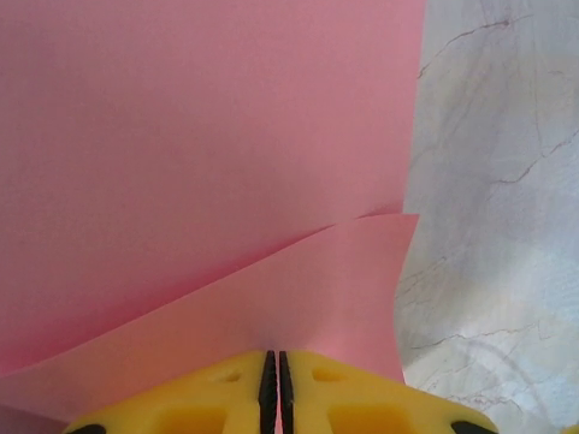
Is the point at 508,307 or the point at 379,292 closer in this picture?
the point at 379,292

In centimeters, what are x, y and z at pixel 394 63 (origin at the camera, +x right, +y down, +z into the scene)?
(2.1, -3.1, 9.4)

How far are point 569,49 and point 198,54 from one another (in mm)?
136

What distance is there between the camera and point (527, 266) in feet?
0.594

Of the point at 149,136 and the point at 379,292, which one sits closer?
the point at 149,136

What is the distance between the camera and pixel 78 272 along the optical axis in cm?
6.3

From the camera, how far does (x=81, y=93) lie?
0.056 metres

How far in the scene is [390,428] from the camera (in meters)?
0.071

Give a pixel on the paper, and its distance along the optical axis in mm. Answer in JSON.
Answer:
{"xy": [289, 289], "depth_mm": 92}

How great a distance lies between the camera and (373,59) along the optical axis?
8.9cm

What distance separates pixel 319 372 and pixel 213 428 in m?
0.020

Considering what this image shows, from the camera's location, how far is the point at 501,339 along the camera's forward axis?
0.186 metres

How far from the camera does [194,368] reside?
0.267ft

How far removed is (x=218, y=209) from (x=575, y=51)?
14.0 cm

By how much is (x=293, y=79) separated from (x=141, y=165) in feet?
0.096

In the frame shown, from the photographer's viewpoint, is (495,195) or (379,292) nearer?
(379,292)

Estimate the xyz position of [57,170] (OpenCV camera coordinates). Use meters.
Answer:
(-0.029, -0.006, 0.057)

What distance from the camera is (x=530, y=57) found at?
0.132 m
